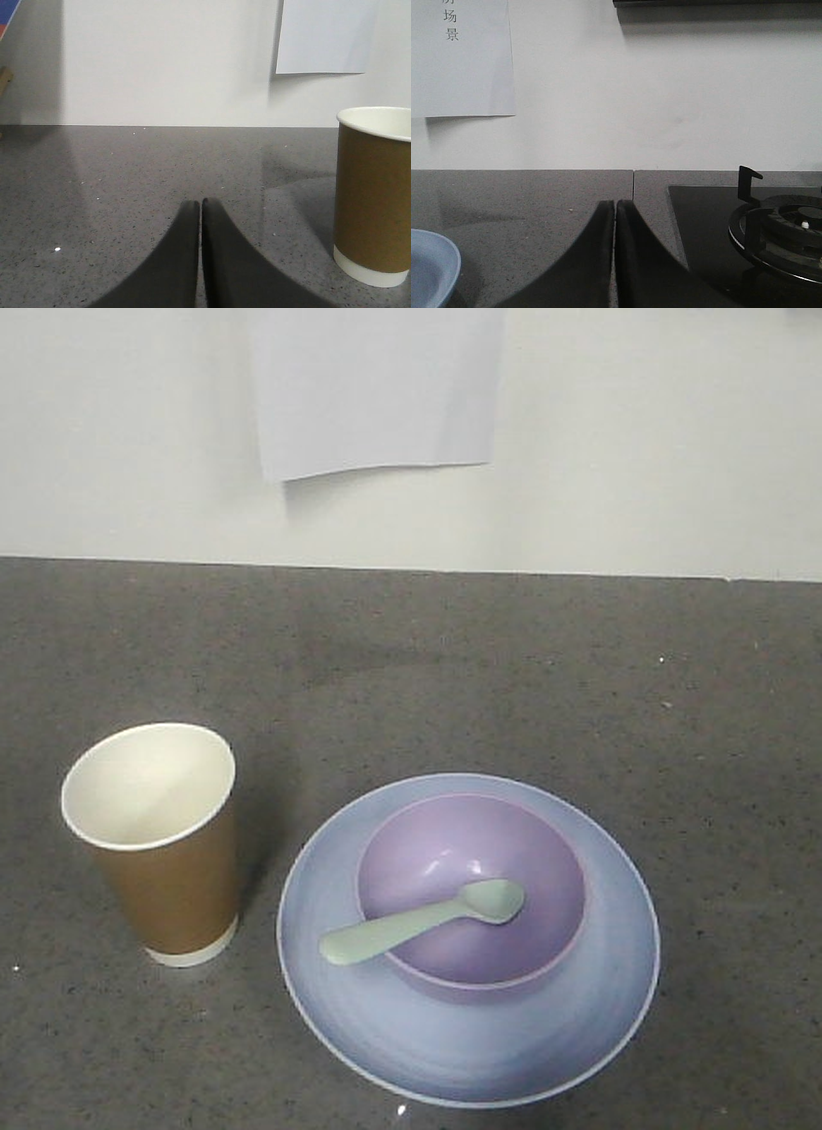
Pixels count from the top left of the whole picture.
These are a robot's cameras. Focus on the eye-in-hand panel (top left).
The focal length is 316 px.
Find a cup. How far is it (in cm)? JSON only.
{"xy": [373, 192], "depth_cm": 23.1}
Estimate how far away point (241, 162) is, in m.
0.495
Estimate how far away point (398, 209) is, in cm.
22.5
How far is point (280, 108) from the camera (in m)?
0.662
